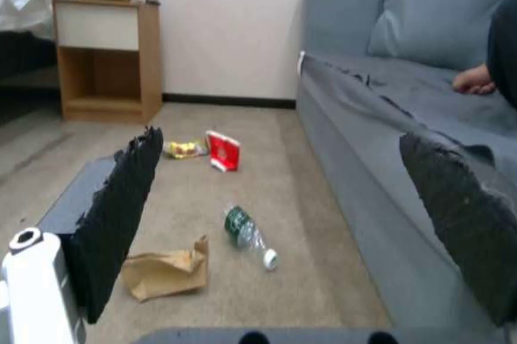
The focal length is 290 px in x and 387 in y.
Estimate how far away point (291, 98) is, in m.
1.848
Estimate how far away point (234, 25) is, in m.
1.744
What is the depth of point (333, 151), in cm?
93.3
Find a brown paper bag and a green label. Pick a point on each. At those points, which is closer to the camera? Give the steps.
Brown paper bag: pixel (171, 272), depth ~ 59.1 cm
Green label: pixel (236, 219), depth ~ 72.0 cm
Depths: 59.1 < 72.0
Answer: brown paper bag
